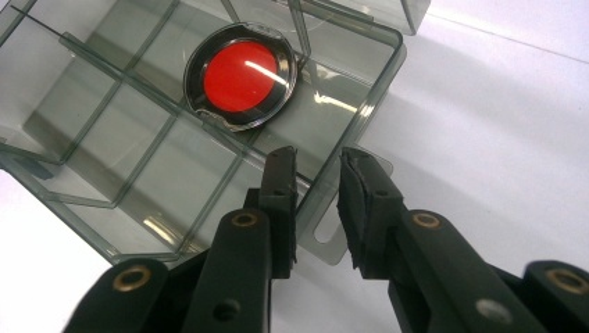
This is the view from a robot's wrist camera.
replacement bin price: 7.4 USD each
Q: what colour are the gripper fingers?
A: The gripper fingers are black.
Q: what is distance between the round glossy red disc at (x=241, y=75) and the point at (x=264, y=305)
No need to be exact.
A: Looks like 5 in.
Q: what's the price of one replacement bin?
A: One replacement bin costs 7.4 USD.
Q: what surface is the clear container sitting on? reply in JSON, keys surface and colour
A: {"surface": "flat, smooth-looking surface", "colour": "white"}
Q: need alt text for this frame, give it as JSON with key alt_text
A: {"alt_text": "Black gripper fingers at the edge of a clear divided tray holding a round red item with a dark rim"}
